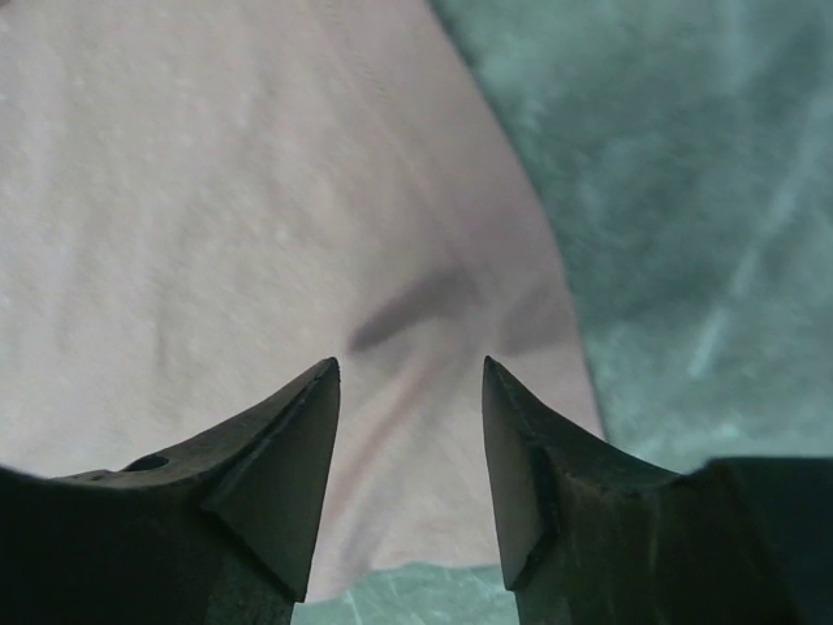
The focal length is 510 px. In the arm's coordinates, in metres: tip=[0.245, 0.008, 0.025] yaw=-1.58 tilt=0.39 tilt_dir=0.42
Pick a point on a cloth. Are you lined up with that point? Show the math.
Cloth: at (253, 189)
Where the gripper would land: (420, 339)
Offset right in the picture ≈ -0.047 m
Offset up in the picture ≈ 0.047 m
Picture right, in the arm's axes = (cos(yaw), sin(yaw)) = (cos(-1.58), sin(-1.58)) = (-0.009, -1.000)
Picture up, in the arm's axes = (-sin(yaw), cos(yaw)) = (1.000, -0.009)
Move = offset right × picture right + offset up × picture up = -0.047 × (-0.009, -1.000) + 0.047 × (1.000, -0.009) = (0.047, 0.047) m
Target = tip + move = (0.245, 0.008) + (0.047, 0.047) = (0.292, 0.055) m
Distance to move = √(0.047² + 0.047²) = 0.066 m
Lined up (within 0.02 m)? 0.066 ≥ 0.02, so no
